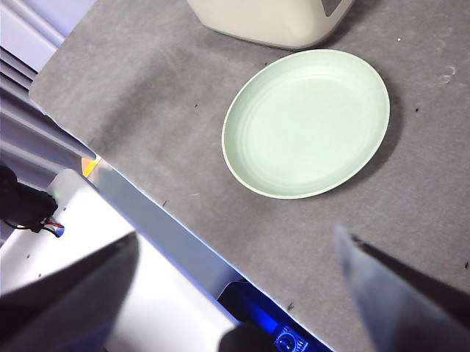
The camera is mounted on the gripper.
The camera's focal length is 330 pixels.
**With respect to the gripper, is the mint-green plate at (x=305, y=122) located on the left or on the right?**
right

**How far ahead, along the approach direction, is the mint-green plate from the gripper fingers?**
About 290 millimetres along the axis.

